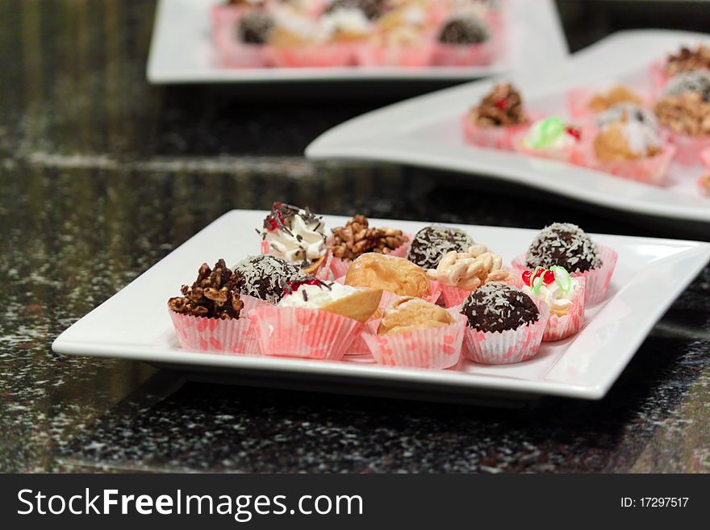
How far is the whipped cream topping at [316, 295] from where the picture was taken in millimetres? -> about 762 millimetres
depth from camera for the dark chocolate ball at [499, 308]
Report lengths in millimetres. -> about 758 millimetres
Is the chocolate truffle with coconut flakes at [563, 248] more than 2000 millimetres from where the picture was taken? True or false? -> false
depth check: the surface at [447, 127] vs the walnut topped sweet at [364, 239], which is farther -> the surface at [447, 127]
need distance the cream filled pastry at [332, 298] to the dark chocolate ball at [499, 308]
Report lengths in millimetres. -> about 67 millimetres
I want to know how far the surface at [447, 127] is from the whipped cream topping at [316, 295]. Report lengths in millimetres. -> about 384 millimetres
The cream filled pastry at [332, 298] — depth in millimetres? -> about 756 millimetres
Can you tell how far the surface at [522, 305] is from the camera in millimetres? -> about 763 millimetres
